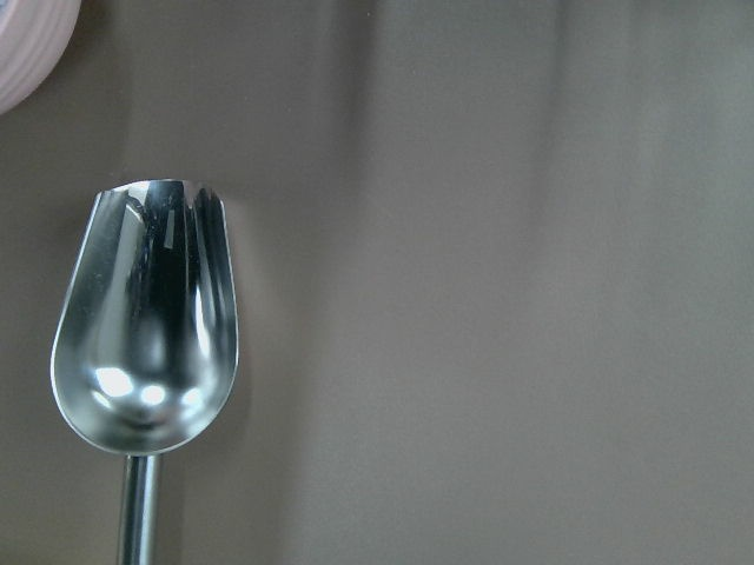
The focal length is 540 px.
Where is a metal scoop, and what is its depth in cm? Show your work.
Pixel: (145, 350)
Edges: (53, 346), (228, 392)
Apparent span = sqrt((228 - 53)^2 + (392 - 346)^2) = 181 px
Actual span: about 9.2 cm
Distance = focal length * actual span / apparent span = 540 * 9.2 / 181 = 27.4 cm
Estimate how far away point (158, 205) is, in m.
0.293
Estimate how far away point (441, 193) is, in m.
0.304
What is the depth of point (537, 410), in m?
0.311
